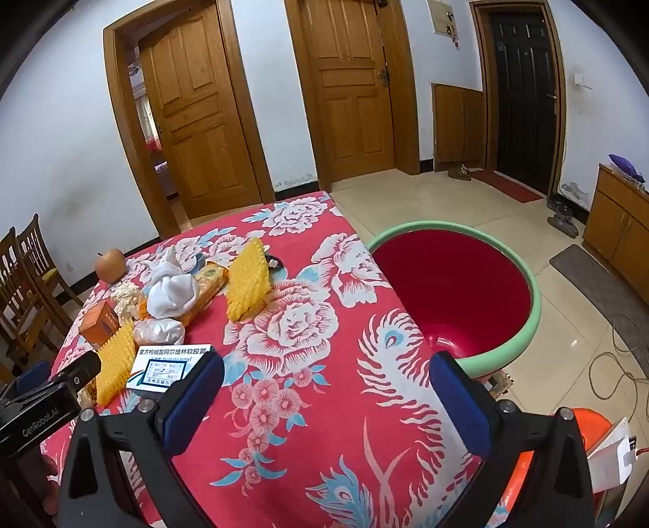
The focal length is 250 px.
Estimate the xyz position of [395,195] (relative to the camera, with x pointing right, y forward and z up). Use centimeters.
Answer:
(52.5, 174.6, 65.5)

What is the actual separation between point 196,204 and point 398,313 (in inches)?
89.88

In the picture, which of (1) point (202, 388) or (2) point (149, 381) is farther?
(2) point (149, 381)

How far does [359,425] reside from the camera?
14.7 centimetres

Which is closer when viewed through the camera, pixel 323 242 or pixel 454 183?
pixel 323 242

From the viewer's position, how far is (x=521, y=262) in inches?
9.67

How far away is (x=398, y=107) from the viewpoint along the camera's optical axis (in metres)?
1.764

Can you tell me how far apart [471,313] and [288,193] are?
5.617ft

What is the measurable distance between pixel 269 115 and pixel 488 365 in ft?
5.982

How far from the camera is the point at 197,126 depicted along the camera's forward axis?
1520 millimetres

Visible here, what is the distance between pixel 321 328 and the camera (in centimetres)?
21.7

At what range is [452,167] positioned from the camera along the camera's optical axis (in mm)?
2094

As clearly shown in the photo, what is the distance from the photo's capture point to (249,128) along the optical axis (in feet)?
4.768

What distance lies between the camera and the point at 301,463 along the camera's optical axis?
131 millimetres

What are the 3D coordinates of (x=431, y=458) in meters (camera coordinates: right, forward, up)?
(0.067, 0.118, -0.112)

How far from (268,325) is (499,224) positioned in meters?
1.616

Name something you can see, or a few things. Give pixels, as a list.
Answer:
- orange stool [584,431]

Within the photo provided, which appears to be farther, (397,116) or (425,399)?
(397,116)
